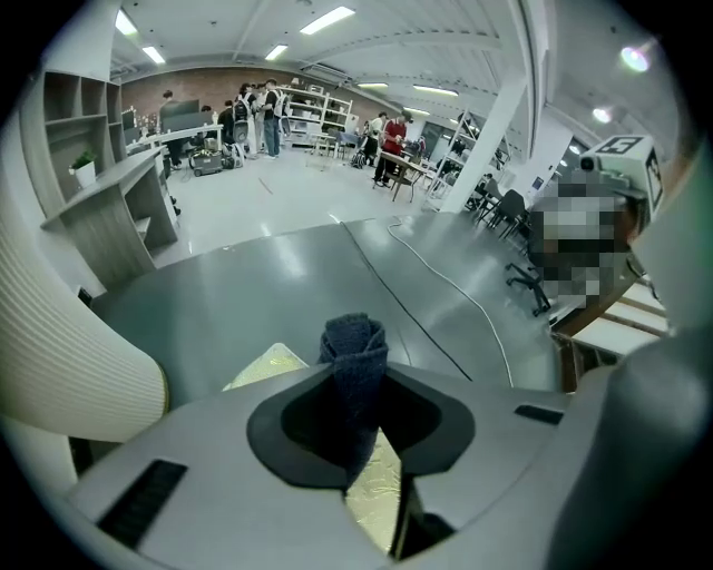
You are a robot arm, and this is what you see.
Depth reading at point [224, 182] (m)?

1.84 metres

what depth is point [218, 212] at
In m, please.

1.36 metres

Camera-to-point [362, 359] range (m)?

0.08 metres

Roughly how far is point [362, 359] from point [427, 241] in the actual scene (m)?

1.41 metres

Point [481, 209] or point [237, 324]: which one is farther away from the camera?

point [481, 209]

delta depth point [427, 241] vs point [363, 300] (m)?

0.58 metres

